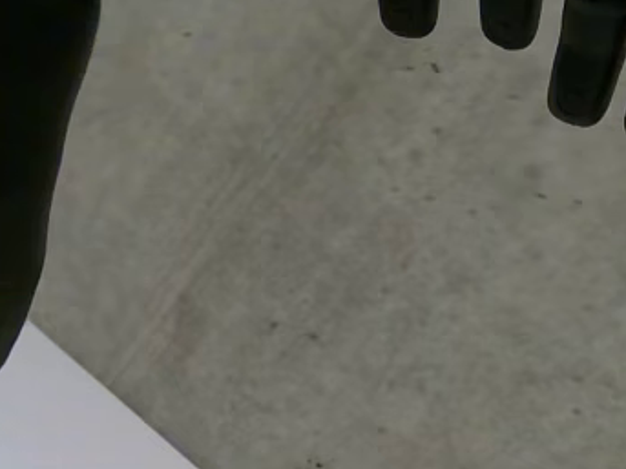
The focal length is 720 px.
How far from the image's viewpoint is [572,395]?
1.938 ft

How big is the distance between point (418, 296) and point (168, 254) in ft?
0.794

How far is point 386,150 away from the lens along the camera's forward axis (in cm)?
65.1

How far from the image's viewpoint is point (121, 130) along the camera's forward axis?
0.721 meters

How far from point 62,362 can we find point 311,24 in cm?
39.3

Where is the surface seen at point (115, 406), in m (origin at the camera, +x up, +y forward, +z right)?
(-0.163, 0.685, -0.186)

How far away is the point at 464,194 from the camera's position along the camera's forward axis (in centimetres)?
62.9

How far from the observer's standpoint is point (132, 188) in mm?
714

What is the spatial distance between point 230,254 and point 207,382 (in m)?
0.123

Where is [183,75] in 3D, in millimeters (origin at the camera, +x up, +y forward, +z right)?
(149, 708, -121)

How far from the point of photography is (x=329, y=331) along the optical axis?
0.652 m

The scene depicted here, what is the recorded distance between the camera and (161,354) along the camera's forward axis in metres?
0.693

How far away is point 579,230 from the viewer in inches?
23.63

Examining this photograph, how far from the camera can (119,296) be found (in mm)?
709

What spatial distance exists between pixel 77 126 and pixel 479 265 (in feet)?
1.354

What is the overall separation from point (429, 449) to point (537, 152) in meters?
0.277

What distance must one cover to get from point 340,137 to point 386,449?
11.21 inches

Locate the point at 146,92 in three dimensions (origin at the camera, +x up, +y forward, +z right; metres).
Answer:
(0.135, 0.717, -0.157)
